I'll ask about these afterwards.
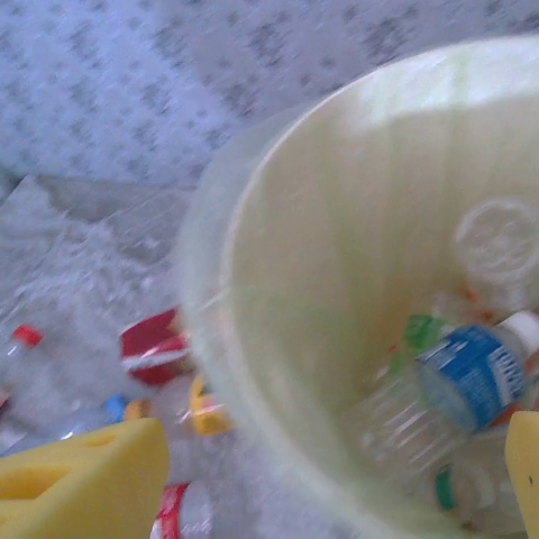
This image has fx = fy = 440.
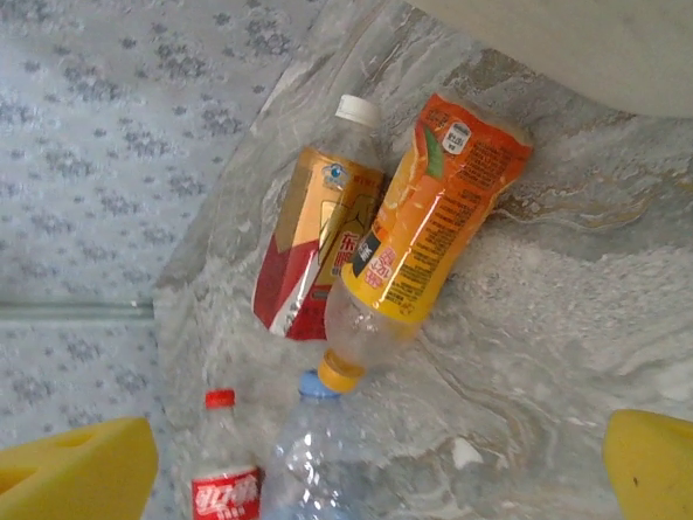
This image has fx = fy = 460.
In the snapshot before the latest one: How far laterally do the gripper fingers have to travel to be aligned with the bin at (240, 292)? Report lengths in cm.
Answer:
4.2 cm left
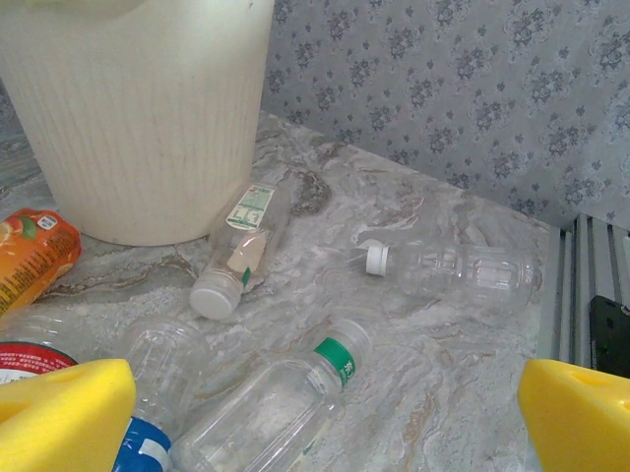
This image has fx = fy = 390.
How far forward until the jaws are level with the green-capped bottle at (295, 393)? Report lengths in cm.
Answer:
11.3 cm
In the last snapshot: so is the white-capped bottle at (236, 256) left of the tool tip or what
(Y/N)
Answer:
Y
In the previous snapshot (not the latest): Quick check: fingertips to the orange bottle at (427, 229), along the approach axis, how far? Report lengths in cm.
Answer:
16.4 cm
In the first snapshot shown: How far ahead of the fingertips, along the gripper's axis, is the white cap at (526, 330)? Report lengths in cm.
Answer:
19.5 cm
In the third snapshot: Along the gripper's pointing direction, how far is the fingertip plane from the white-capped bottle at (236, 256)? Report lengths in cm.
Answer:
24.4 cm
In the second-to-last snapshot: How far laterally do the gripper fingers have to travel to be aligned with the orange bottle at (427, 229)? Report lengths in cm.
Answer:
2.8 cm right
